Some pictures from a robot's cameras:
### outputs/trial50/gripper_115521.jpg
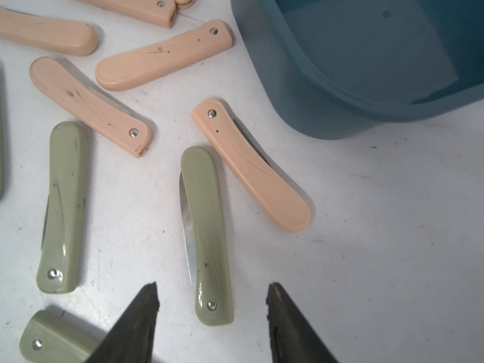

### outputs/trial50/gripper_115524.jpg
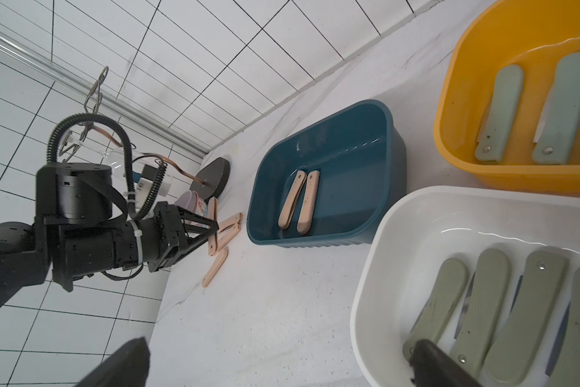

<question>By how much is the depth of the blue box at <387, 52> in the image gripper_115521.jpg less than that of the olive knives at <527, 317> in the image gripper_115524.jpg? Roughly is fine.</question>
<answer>0.03m.</answer>
